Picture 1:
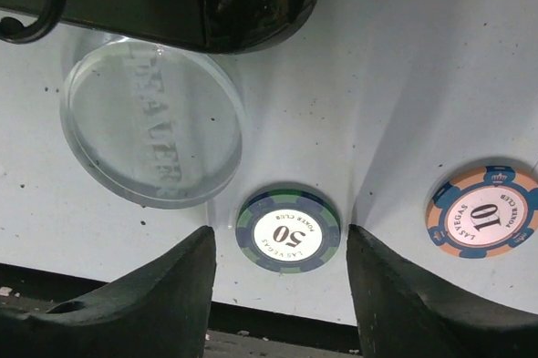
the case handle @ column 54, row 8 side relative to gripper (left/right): Left.
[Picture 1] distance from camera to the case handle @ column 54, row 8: 86mm.
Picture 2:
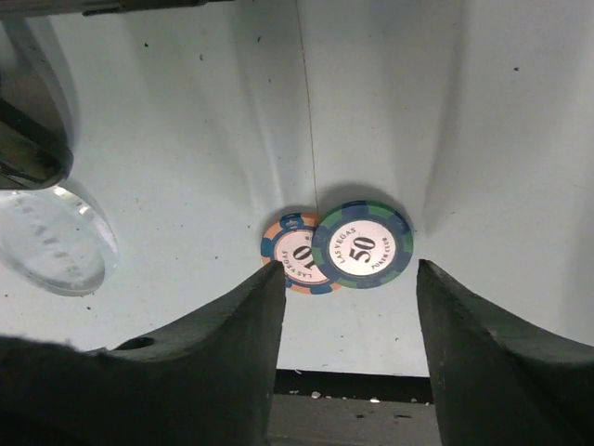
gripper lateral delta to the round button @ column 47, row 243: 137mm left.
